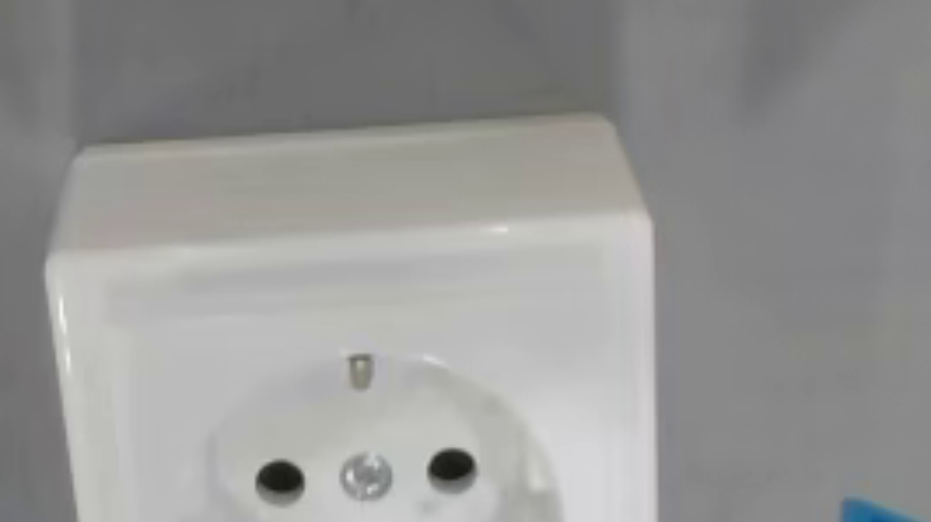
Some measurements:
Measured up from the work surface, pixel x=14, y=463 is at 0.000 meters.
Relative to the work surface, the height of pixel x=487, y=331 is 0.048 meters.
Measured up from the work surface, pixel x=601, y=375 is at 0.048 meters.
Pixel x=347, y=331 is 0.048 meters above the work surface.
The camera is 0.250 meters above the work surface.
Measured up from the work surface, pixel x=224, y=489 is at 0.040 meters.
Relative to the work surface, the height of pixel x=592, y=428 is 0.048 meters.
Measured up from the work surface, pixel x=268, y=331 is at 0.048 meters.
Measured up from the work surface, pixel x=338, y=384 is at 0.038 meters.
